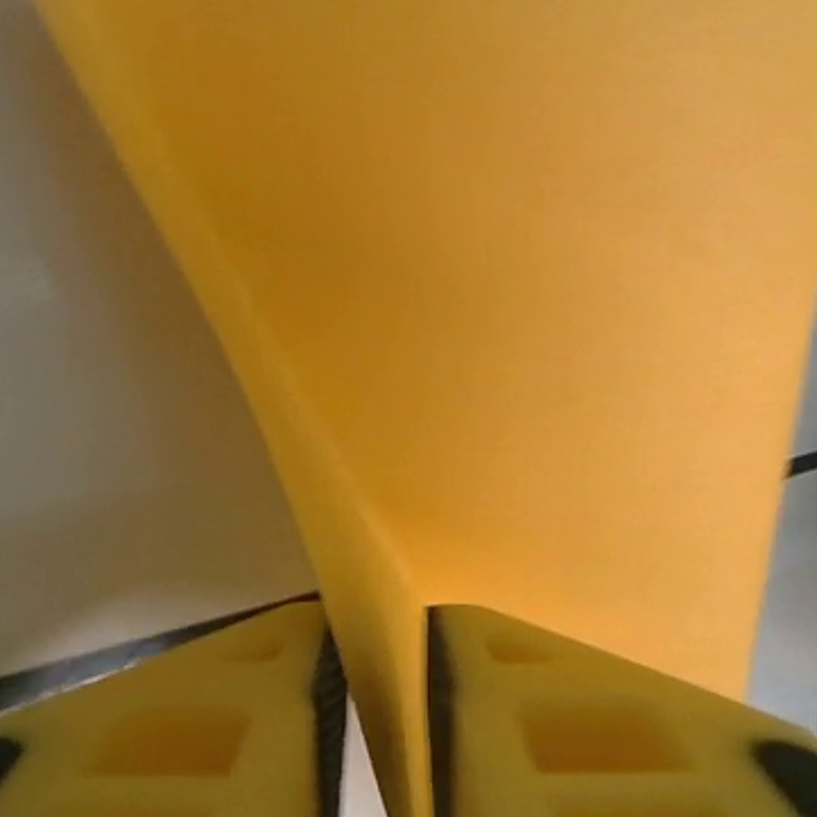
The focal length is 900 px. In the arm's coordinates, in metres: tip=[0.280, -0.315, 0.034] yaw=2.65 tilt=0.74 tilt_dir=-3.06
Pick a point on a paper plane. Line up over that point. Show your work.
Paper plane: at (560, 268)
Going straight down, the gripper lands at: (267, 573)
Offset right in the picture ~ 0.018 m
Offset up in the picture ~ 0.039 m
Picture right, in the arm's axes = (cos(yaw), sin(yaw)) = (cos(2.65), sin(2.65)) = (-0.882, 0.472)
Picture up, in the arm's axes = (-sin(yaw), cos(yaw)) = (-0.472, -0.882)
Move = offset right * picture right + offset up * picture up = 0.018 * (-0.882, 0.472) + 0.039 * (-0.472, -0.882) = (-0.034, -0.026) m
Target = tip + move = (0.280, -0.315) + (-0.034, -0.026) = (0.246, -0.341) m
Length of the move = sqrt((-0.034)**2 + (-0.026)**2) = 0.043 m
Lined up already (within 0.02 m)? 0.043 >= 0.02, so no
